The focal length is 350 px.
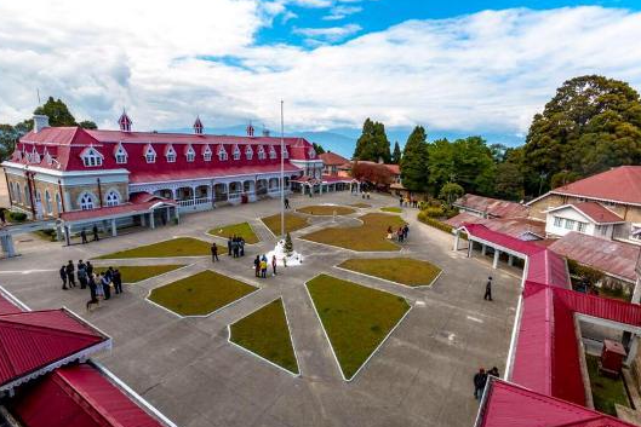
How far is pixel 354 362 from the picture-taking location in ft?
48.4

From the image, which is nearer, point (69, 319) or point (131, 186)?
point (69, 319)

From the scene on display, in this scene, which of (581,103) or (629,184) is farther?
(581,103)

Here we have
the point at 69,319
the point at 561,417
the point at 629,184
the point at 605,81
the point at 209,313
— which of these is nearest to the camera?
the point at 561,417

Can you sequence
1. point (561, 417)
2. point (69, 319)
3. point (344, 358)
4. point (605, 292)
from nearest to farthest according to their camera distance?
point (561, 417) → point (69, 319) → point (344, 358) → point (605, 292)

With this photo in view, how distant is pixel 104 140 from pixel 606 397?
141 ft

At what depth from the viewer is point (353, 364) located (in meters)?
14.6

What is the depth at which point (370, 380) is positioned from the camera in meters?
13.7

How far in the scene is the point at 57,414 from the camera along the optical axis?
7879 millimetres

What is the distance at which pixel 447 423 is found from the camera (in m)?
11.7

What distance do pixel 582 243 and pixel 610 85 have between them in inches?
1344

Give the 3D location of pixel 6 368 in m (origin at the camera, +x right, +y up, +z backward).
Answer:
(-7.29, -3.60, -8.24)

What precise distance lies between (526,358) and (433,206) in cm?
3287

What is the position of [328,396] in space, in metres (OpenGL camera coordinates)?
(0.32, -6.72, -12.81)

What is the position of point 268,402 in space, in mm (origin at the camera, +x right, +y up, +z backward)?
(-1842, -6705, -12411)

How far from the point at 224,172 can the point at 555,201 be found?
38.6 meters

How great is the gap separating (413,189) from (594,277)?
35.8 metres

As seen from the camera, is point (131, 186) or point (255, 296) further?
point (131, 186)

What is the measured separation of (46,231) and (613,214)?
49150 mm

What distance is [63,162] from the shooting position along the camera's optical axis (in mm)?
31891

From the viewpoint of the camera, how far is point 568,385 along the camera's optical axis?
429 inches

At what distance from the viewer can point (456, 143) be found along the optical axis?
52.4 metres

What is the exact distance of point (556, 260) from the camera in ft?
72.7
